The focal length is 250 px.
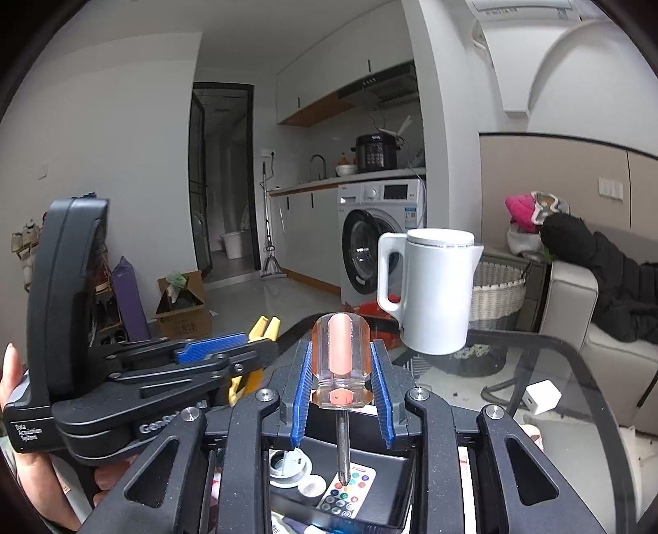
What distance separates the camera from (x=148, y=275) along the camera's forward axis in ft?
4.362

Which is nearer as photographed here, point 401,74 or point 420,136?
point 401,74

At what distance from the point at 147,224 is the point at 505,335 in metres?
1.894

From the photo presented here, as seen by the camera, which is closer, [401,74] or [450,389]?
[450,389]

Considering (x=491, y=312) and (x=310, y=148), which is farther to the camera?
(x=310, y=148)

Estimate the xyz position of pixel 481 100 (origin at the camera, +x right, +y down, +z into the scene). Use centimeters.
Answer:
(91.2, -119.5, 111.5)

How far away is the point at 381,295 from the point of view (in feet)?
1.698

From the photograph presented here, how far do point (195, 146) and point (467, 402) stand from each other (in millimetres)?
3064

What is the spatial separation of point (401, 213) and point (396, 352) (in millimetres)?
916

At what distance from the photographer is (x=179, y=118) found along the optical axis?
118.5 cm

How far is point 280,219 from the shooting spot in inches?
93.01

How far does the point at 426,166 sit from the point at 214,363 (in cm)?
123.7

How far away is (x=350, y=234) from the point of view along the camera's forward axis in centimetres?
149.2

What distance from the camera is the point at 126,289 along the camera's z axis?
1.060 meters

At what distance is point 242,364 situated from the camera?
13.3 cm

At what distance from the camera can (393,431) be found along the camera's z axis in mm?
67

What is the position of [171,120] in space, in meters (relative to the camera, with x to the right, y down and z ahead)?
(-1.162, -1.130, 1.159)
